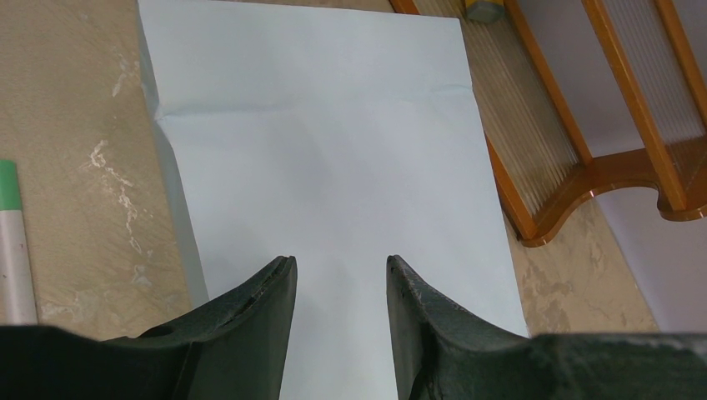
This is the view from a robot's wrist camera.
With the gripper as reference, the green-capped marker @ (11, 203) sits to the left.
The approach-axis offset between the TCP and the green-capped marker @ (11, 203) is 2 inches.
